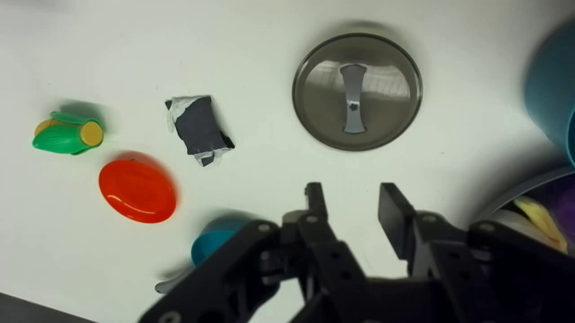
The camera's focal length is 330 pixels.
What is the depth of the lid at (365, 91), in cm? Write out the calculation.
Real size ≈ 11.3 cm
Opposite edges: (292, 91), (421, 91)
Size in the image = 421 − 292 = 129 px
Distance = focal length × real size / size in the image = 330 × 11.3 / 129 = 28.9 cm
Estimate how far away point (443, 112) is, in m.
0.29
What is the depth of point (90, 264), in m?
0.51
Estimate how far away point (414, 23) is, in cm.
25.9
